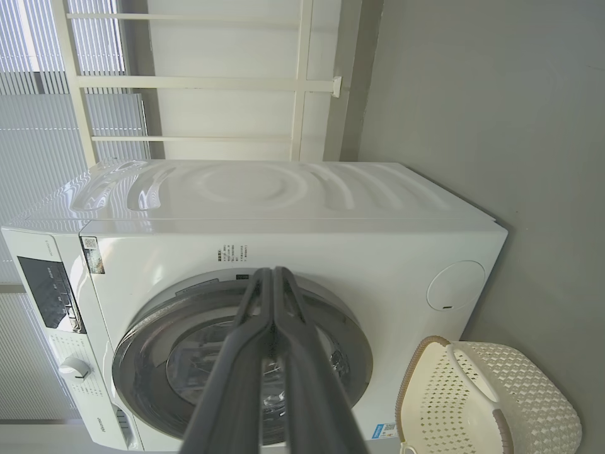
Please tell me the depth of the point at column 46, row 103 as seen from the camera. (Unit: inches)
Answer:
38.1 inches
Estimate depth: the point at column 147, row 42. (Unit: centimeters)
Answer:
94.3 centimeters
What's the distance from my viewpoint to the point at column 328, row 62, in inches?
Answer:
43.5 inches
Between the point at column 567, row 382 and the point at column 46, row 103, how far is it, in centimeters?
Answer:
150.9 centimeters
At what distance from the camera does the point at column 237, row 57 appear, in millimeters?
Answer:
1022 millimeters
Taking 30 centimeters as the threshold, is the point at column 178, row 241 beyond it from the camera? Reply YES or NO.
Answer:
YES
